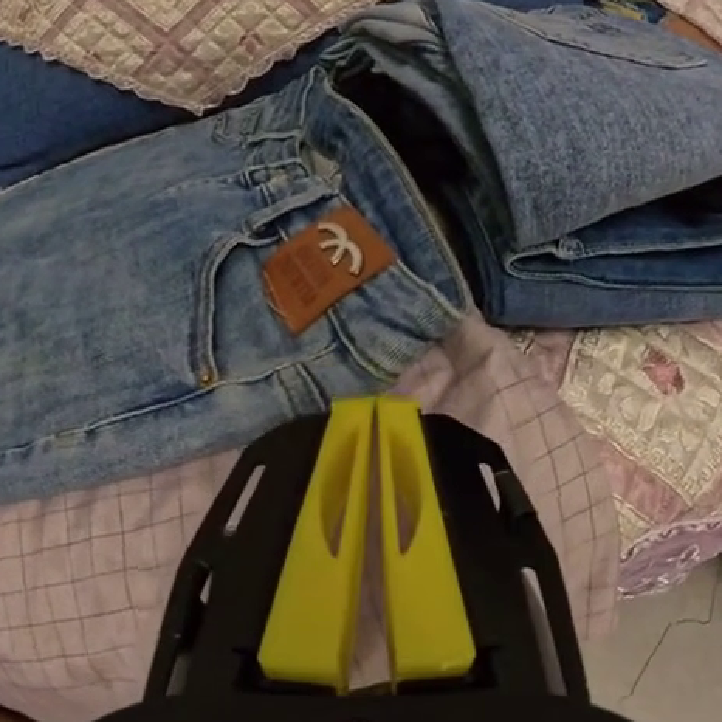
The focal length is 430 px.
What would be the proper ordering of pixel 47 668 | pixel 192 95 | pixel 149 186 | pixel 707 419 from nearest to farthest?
1. pixel 47 668
2. pixel 707 419
3. pixel 149 186
4. pixel 192 95

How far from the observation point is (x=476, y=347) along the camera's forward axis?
29.0 centimetres

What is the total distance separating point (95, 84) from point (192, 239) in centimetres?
54.3

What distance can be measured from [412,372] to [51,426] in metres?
0.27

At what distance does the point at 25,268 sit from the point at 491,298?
0.45m

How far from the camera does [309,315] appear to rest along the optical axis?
32.3 centimetres

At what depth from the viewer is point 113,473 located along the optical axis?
264 millimetres

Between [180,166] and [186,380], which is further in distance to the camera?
[180,166]

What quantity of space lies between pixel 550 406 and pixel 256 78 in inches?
28.86

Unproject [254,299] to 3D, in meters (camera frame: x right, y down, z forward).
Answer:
(-0.086, -0.050, 0.346)

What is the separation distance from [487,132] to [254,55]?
614 mm

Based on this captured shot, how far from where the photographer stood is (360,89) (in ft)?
1.45

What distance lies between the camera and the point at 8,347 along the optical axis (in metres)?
0.32

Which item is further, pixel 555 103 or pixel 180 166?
pixel 180 166

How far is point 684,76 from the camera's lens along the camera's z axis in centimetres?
24.8

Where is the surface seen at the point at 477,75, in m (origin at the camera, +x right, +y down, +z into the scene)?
(0.075, -0.197, 0.257)

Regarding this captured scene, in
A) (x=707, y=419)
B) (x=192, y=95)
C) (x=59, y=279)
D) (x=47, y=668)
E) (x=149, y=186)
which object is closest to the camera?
(x=47, y=668)

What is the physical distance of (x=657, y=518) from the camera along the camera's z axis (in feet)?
0.95

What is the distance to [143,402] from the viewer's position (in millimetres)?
288

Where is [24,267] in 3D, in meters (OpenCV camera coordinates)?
(-0.350, -0.105, 0.374)

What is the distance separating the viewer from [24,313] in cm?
34.1

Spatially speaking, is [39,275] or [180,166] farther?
[180,166]

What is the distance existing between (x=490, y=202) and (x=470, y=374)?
0.397 ft
